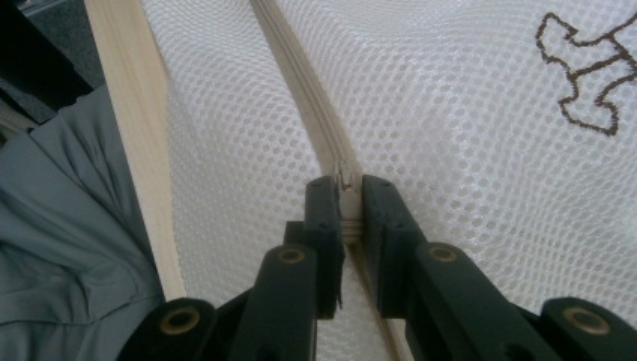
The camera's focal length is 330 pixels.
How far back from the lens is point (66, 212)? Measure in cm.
22.0 cm.
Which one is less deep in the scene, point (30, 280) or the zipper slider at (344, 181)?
The zipper slider at (344, 181).
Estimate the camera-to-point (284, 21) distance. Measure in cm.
16.0 cm.
